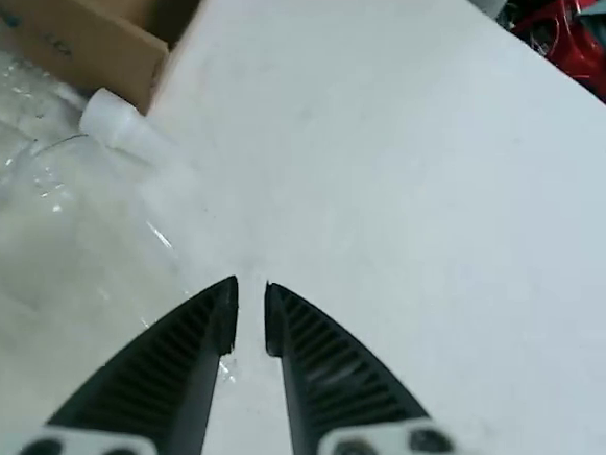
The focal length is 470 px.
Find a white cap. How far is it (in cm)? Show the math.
Location: (117, 121)
Edges: (96, 139), (121, 99)
Size in the image = √((121 − 96)² + (139 − 99)²) = 47 px
Actual size ≈ 2.2 cm
Distance = focal length × actual size ÷ size in the image = 470 × 2.2 ÷ 47 = 22.0 cm
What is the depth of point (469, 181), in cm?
34.7
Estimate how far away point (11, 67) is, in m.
0.220
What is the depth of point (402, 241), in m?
0.292
